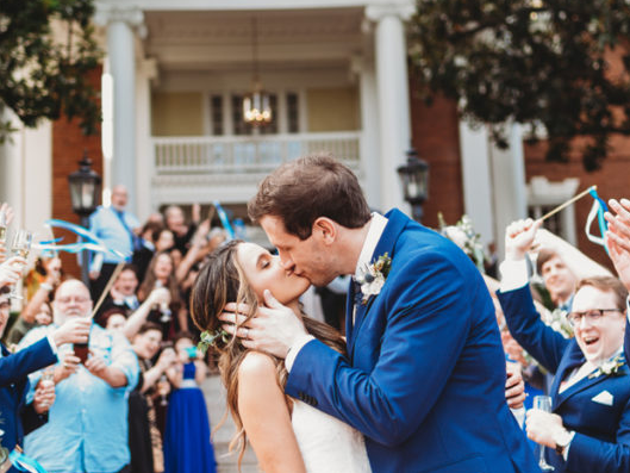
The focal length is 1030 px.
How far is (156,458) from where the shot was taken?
11430mm

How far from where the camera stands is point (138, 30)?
21.0 meters

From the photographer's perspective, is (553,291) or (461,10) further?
(461,10)

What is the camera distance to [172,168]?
2299 centimetres

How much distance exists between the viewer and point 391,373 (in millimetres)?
2710

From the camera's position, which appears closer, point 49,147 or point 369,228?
point 369,228

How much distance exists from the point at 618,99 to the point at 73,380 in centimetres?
1285

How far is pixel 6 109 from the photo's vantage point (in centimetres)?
1919

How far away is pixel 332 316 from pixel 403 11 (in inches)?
353

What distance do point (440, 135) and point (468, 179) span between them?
223cm

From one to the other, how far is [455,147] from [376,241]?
71.0ft

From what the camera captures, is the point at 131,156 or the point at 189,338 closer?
the point at 189,338

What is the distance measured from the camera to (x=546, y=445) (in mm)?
4513

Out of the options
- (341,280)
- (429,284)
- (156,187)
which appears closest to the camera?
(429,284)

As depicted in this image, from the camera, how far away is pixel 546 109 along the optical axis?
17967 mm

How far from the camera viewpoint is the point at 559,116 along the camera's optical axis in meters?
17.9

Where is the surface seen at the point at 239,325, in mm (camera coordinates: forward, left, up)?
(3051, 222, -264)

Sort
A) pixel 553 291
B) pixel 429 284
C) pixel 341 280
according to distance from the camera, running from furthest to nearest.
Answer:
pixel 341 280, pixel 553 291, pixel 429 284

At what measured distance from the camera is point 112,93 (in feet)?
63.5

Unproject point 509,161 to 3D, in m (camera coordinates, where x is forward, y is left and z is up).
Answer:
(22.97, -4.34, 1.68)

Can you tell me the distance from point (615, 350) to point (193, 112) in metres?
21.0

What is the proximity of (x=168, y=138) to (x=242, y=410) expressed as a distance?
818 inches

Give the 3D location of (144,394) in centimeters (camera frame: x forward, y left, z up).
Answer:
(1042, 171, -159)
